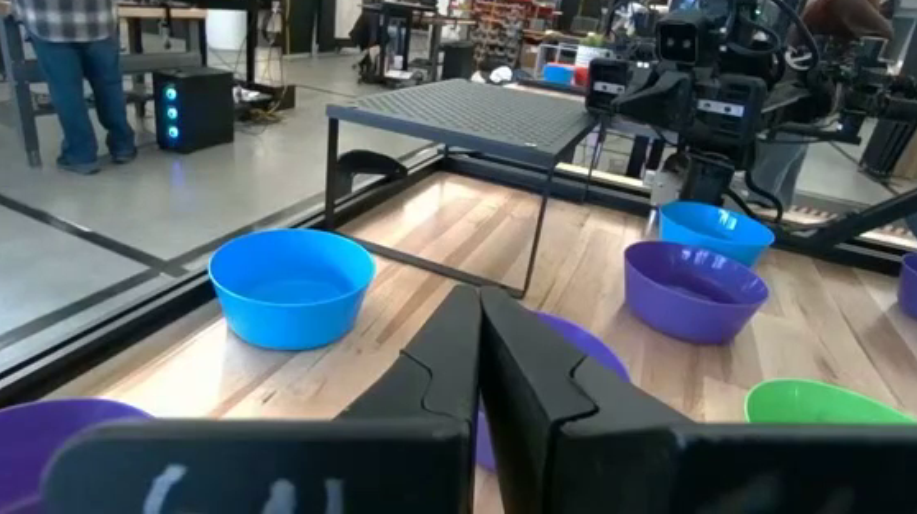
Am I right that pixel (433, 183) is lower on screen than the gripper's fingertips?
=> No.
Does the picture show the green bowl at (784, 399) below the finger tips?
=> Yes.
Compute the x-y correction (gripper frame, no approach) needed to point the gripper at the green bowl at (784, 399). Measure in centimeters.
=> Right by 19.8 cm, then down by 15.1 cm.
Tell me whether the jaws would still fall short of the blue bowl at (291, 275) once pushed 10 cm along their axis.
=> Yes.
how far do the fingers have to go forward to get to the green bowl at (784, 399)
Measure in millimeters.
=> 166 mm.
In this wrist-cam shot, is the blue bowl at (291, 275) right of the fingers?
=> No.
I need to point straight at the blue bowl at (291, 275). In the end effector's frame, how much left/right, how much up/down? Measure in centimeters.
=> Left by 12.8 cm, then down by 12.9 cm.
